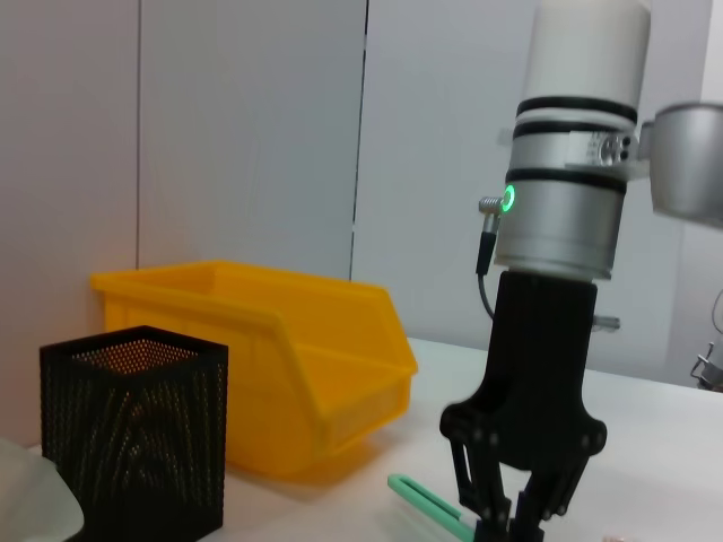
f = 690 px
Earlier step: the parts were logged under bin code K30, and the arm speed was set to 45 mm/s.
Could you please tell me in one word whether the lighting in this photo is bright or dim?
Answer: Bright
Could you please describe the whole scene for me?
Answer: A robot arm with a black gripper reaches down to a white table, near a slim green tool. A yellow open-fronted bin and a black mesh holder stand on the table to the left. Pale panels form the background.
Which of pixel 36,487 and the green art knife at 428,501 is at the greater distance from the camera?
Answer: green art knife at 428,501
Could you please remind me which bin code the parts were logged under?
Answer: The parts were logged under bin code K30.
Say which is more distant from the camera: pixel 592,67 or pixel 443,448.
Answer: pixel 443,448
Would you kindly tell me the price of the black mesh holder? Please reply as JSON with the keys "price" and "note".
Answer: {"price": null, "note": "The price can't be told from the photo."}
